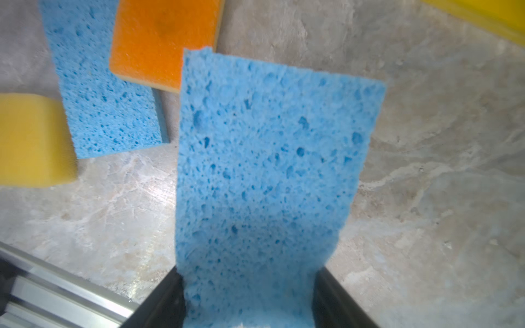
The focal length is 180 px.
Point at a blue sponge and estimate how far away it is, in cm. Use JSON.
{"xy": [277, 124], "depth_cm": 6.9}
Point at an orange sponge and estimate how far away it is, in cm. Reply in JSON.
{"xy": [159, 28], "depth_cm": 13.1}
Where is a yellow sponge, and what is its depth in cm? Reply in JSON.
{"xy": [37, 151], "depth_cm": 14.8}
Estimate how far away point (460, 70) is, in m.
0.160
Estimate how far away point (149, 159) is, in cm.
17.2
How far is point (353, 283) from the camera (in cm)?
18.1
